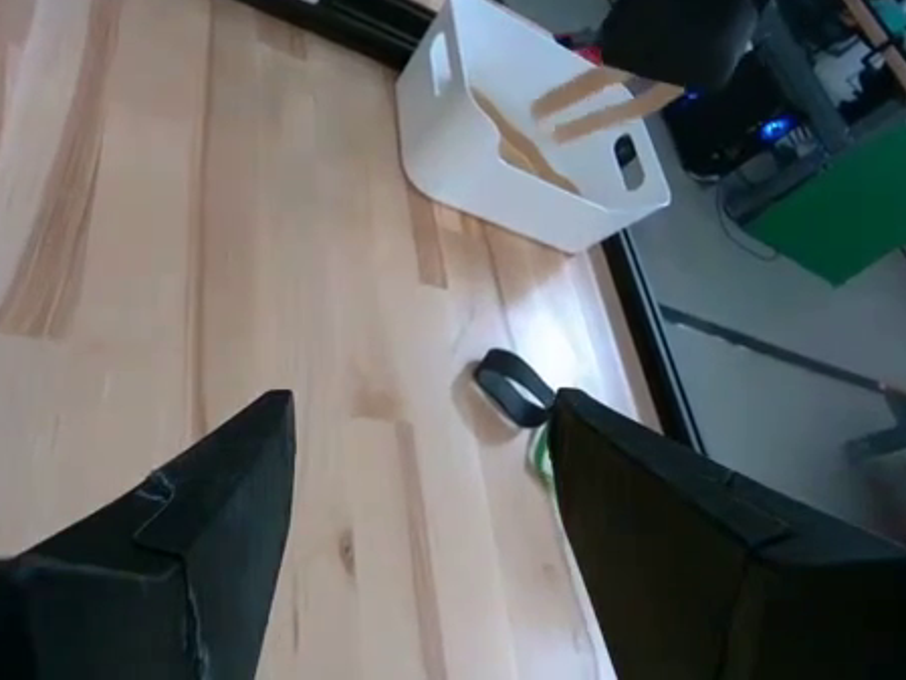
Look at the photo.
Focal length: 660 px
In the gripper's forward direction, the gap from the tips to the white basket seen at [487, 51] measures 42.7 cm.
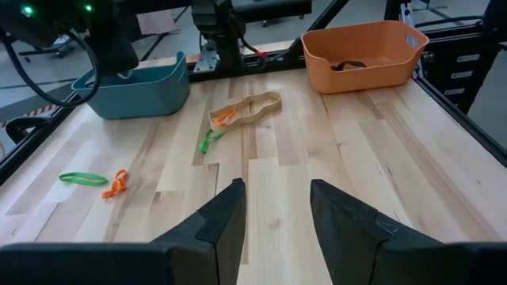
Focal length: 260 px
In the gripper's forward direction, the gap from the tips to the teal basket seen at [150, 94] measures 36.7 cm.
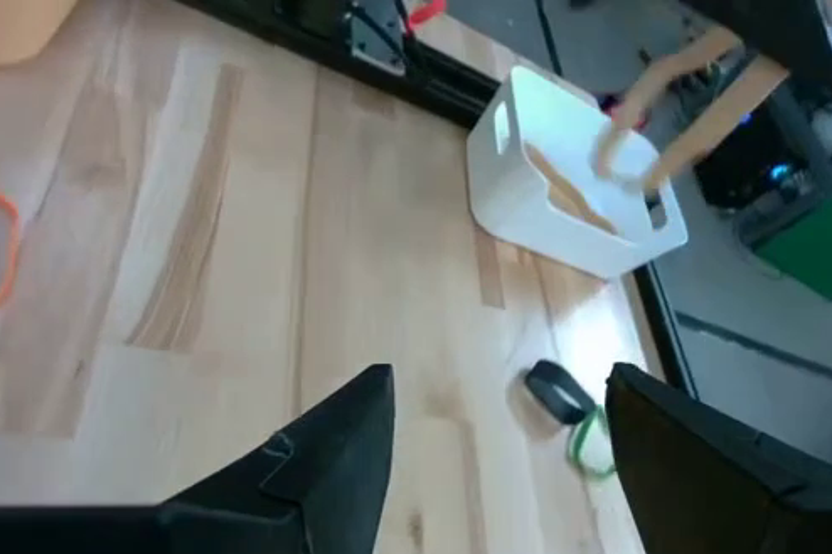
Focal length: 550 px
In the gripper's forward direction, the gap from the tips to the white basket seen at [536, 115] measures 42.9 cm.
